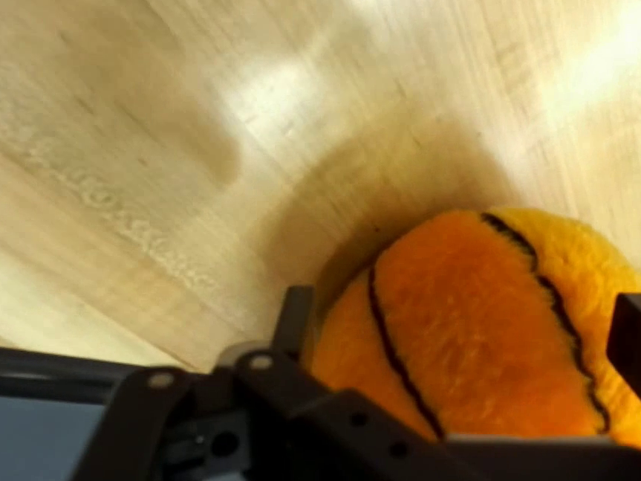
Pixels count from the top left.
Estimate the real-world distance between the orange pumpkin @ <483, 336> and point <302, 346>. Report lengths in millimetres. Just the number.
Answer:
62
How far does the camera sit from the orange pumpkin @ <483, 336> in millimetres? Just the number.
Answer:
158
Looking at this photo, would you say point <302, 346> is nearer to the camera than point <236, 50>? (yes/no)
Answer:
Yes.
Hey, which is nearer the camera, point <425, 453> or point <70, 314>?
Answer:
point <425, 453>
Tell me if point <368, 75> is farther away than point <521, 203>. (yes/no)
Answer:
No.
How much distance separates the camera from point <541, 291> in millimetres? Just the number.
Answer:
161
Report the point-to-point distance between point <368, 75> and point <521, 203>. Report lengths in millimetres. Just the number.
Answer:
97
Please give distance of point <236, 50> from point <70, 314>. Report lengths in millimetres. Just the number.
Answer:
103
